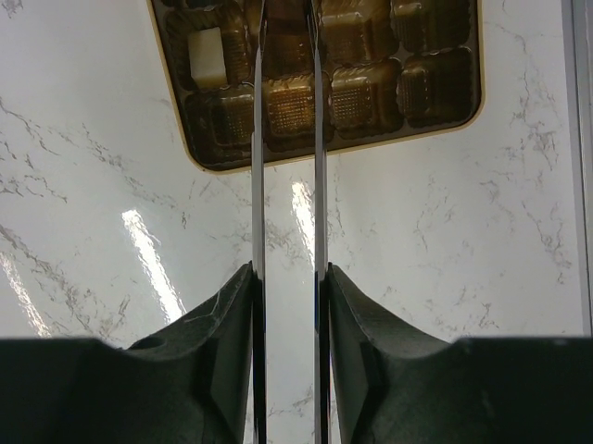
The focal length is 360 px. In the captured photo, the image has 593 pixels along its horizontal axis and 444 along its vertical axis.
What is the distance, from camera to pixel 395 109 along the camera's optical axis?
225 millimetres

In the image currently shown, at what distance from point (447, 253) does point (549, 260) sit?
9.7 cm

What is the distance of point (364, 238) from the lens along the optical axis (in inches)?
11.48

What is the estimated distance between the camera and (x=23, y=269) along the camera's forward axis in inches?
10.64

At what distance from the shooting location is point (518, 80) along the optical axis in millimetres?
272

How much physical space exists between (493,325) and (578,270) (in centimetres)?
8.9

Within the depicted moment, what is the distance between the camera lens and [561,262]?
316mm

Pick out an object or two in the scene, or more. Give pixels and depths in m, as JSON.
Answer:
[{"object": "tray", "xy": [190, 140], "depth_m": 0.209}]

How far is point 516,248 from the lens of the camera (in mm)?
308

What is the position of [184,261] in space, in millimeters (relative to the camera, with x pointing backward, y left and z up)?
(-281, 85, -30)

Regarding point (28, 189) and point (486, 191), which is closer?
point (28, 189)

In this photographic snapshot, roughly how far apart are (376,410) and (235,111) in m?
0.225

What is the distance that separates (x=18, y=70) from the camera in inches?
9.36

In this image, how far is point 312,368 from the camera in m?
0.317

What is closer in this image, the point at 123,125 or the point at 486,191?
the point at 123,125

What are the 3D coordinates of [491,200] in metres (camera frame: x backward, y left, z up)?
(-0.294, -0.161, 0.018)

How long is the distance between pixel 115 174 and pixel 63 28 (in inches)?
3.87

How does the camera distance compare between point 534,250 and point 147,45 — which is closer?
point 147,45
